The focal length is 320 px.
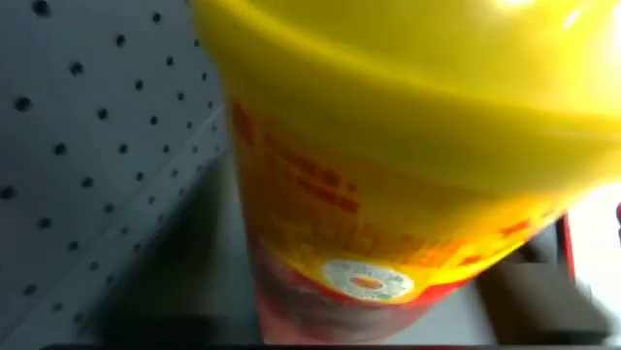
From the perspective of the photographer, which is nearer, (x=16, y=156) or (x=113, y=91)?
(x=16, y=156)

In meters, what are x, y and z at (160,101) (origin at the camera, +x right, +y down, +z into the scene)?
(-0.092, -0.050, 0.196)

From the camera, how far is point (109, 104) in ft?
0.535

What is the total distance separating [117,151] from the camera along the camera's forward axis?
0.178 metres

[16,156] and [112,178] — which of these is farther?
[112,178]

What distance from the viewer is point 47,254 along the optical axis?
15.7 centimetres

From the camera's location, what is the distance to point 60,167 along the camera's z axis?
0.492 ft

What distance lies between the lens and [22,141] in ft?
0.429

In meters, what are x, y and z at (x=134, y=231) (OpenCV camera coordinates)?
(-0.116, 0.033, 0.210)

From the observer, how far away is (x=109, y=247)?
195 millimetres

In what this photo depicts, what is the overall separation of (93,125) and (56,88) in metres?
0.025

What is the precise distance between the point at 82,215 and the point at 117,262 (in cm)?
5.0

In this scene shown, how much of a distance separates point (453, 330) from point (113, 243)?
0.224m

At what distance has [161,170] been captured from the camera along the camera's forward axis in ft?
0.711

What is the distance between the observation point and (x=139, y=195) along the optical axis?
0.205 m

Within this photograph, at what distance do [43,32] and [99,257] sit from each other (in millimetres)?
124

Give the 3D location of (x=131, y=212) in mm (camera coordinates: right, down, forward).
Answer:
(-114, 19, 203)

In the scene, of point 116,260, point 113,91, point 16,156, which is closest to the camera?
point 16,156

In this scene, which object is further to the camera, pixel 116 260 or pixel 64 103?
pixel 116 260

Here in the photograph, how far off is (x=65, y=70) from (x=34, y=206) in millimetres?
63

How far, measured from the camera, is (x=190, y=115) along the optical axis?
22.8cm

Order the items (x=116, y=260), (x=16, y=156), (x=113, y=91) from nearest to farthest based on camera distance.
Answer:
(x=16, y=156)
(x=113, y=91)
(x=116, y=260)

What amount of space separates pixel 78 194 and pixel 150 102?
65 mm
